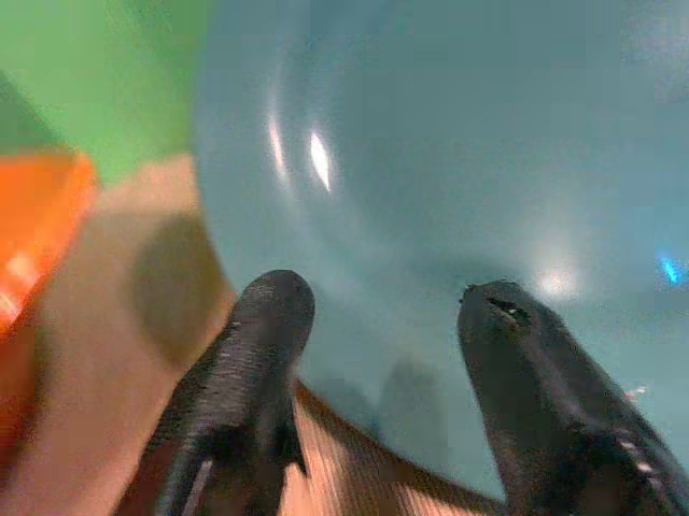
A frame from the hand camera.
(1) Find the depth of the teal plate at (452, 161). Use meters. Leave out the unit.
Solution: 0.142
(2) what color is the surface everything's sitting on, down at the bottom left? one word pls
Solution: tan
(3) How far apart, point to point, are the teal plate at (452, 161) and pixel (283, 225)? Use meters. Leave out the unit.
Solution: 0.061
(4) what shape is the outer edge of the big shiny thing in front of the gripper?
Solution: curved and rounded
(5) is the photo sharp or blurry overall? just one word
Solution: blurry
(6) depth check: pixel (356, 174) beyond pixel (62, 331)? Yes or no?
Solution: no
